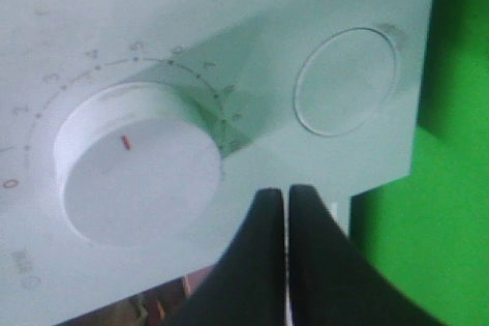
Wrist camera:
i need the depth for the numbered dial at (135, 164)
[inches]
4.5

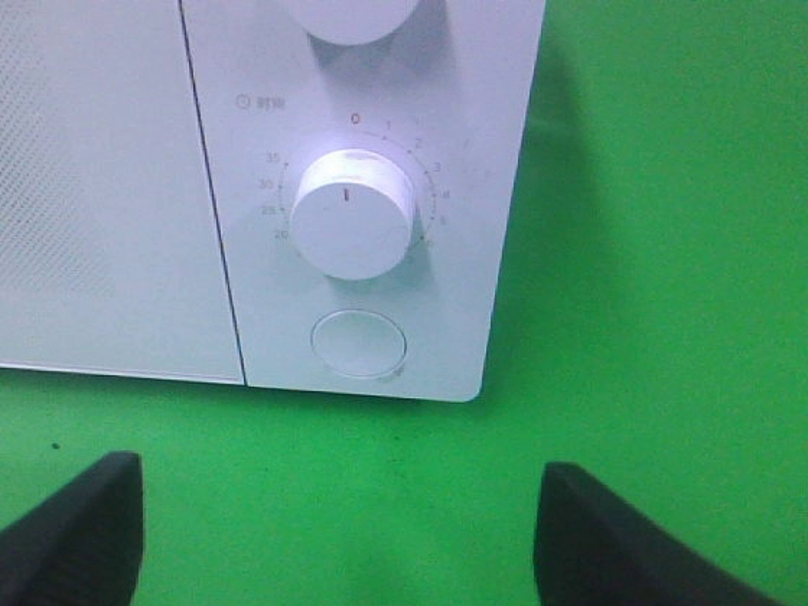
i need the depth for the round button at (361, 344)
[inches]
10.4

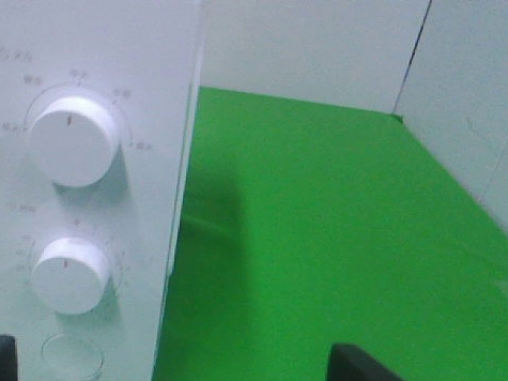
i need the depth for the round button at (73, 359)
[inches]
12.1

